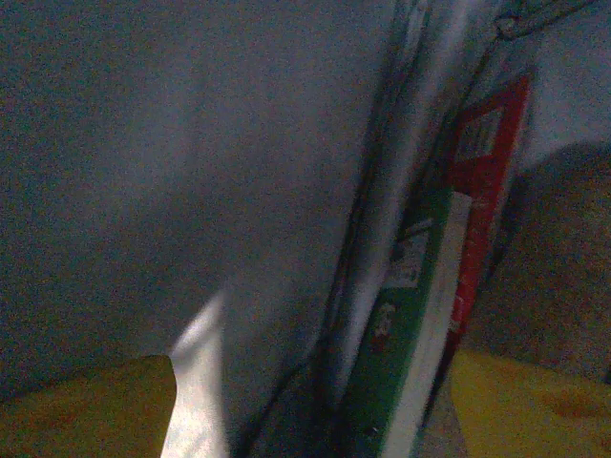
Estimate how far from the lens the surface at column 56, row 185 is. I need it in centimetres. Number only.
7.3
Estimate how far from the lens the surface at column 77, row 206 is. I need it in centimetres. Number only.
7.6
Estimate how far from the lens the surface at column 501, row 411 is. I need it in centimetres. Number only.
7.1
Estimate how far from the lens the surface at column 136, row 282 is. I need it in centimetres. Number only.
8.6
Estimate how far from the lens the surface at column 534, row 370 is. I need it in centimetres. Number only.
7.7
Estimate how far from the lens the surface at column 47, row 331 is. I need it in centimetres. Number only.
7.4
